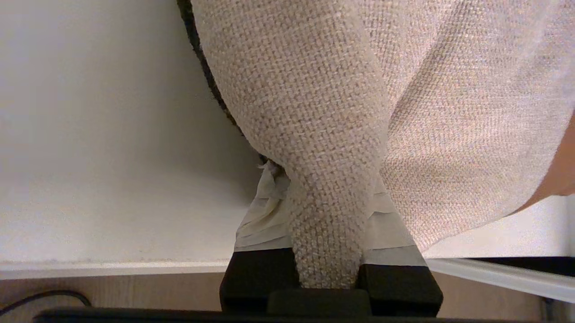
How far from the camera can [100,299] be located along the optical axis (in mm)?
529

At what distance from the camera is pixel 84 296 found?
517mm
